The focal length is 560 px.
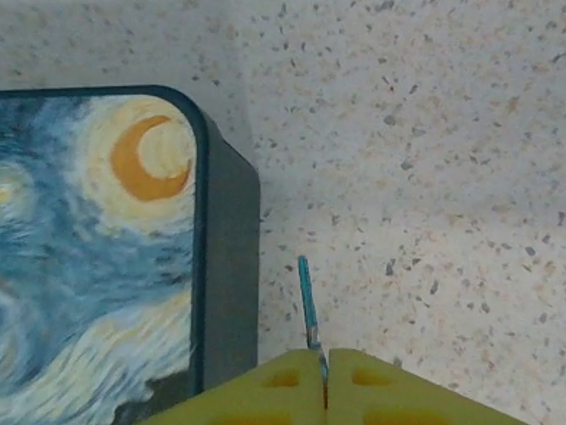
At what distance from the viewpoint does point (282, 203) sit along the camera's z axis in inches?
7.95

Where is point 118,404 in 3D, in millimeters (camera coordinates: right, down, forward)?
(-35, 41, 127)

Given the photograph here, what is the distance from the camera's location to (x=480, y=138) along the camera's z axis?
19.4cm

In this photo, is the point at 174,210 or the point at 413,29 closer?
the point at 174,210

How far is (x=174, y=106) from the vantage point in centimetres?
13.1

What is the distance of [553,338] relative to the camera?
184mm

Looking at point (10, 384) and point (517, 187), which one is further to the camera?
point (517, 187)

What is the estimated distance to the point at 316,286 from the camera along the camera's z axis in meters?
0.197

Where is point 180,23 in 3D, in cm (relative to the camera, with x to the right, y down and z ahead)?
(-4.0, -7.3, 21.5)

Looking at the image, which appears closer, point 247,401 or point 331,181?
point 247,401

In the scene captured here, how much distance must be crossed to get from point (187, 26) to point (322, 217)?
9.0 centimetres

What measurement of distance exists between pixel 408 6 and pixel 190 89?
0.087 metres

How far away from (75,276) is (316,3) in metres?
0.135

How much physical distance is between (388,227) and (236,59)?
0.277 feet

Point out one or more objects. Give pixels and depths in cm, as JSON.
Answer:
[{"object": "key", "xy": [308, 307], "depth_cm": 19.5}]

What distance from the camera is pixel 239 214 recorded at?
0.163 metres

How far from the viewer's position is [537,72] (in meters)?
0.193

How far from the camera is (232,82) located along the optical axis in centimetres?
20.9
